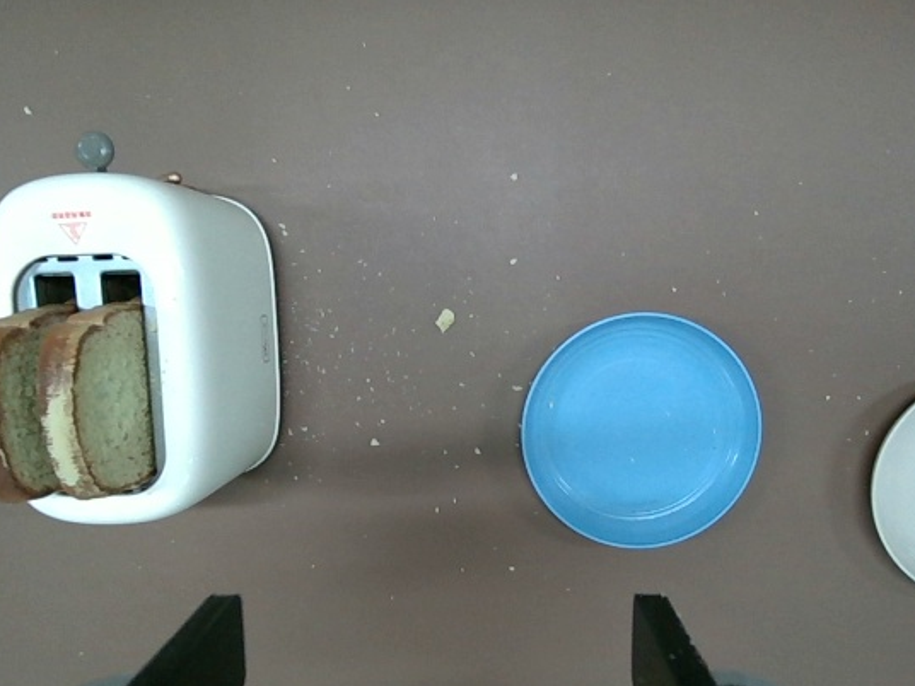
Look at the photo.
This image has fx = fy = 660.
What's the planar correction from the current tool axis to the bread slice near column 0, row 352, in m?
It's 0.24m to the left and 0.05m up in the gripper's frame.

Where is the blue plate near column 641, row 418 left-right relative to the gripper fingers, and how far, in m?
My estimate is 0.15m to the right.

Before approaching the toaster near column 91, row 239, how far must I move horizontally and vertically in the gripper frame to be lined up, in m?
The sideways and vertical offset from the gripper's axis to the toaster near column 91, row 239 is 0.23m to the left and 0.11m up.

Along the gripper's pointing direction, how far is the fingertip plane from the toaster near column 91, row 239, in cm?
The toaster near column 91, row 239 is 25cm ahead.

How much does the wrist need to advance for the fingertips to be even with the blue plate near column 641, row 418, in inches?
About 16in.

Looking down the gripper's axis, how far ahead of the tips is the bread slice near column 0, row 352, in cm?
Approx. 19cm.

